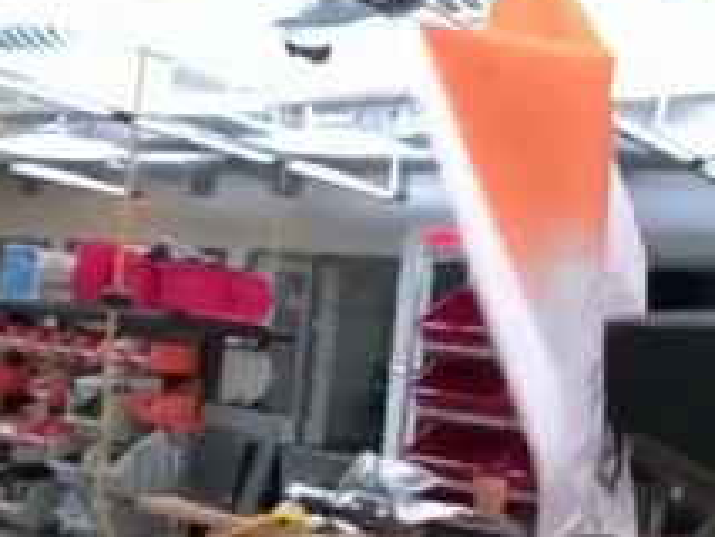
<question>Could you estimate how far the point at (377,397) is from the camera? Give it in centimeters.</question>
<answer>547.6 centimeters</answer>
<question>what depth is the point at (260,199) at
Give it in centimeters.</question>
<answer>563.8 centimeters</answer>
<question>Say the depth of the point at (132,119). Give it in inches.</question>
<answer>218.8 inches</answer>
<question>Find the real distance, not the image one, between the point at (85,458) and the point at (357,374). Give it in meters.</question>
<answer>2.612 meters</answer>
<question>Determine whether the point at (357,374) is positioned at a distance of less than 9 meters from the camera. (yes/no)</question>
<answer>yes</answer>
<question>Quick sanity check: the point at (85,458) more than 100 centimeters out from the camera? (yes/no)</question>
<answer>yes</answer>
